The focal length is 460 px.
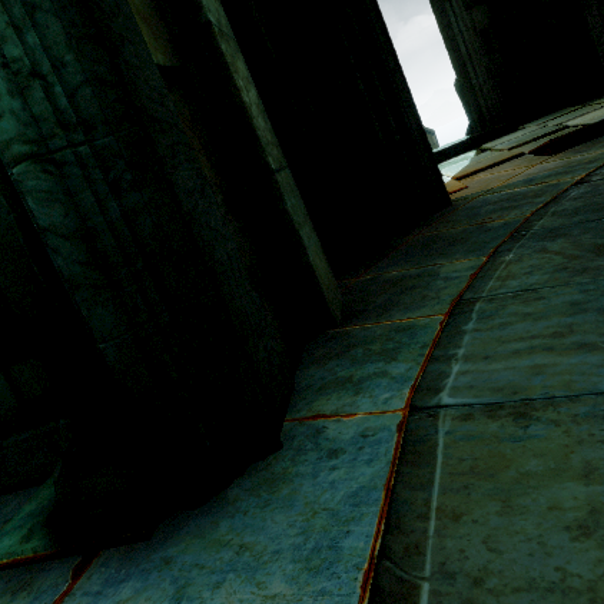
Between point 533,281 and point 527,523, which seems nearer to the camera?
point 527,523

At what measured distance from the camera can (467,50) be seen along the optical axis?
344 inches

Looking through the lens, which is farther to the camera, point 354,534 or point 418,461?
point 418,461

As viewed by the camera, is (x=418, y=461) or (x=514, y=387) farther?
(x=514, y=387)

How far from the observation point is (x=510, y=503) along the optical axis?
1.12 m

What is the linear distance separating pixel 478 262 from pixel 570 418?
1482mm

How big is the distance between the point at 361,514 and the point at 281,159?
6.46ft

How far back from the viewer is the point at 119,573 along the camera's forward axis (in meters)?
1.39

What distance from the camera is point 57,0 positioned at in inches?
48.3

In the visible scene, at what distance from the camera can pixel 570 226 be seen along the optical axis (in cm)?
260

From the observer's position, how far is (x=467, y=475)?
124 centimetres

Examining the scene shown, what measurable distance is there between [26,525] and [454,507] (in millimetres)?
1556

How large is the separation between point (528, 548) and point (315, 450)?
70 cm

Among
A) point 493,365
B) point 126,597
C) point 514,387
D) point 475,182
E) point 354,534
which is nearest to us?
point 354,534

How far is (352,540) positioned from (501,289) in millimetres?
1423

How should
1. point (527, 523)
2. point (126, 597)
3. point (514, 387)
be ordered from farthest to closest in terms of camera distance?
point (514, 387)
point (126, 597)
point (527, 523)

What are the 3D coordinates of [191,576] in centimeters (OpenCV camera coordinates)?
(-30, 71, 128)

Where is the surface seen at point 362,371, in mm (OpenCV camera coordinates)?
(243, 273, 1973)

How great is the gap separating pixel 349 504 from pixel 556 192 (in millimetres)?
2979

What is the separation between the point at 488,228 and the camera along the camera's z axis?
10.5 feet

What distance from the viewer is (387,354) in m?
2.03

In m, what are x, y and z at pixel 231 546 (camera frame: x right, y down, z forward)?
(-0.20, 0.65, 1.32)

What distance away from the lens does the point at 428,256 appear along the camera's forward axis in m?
3.12
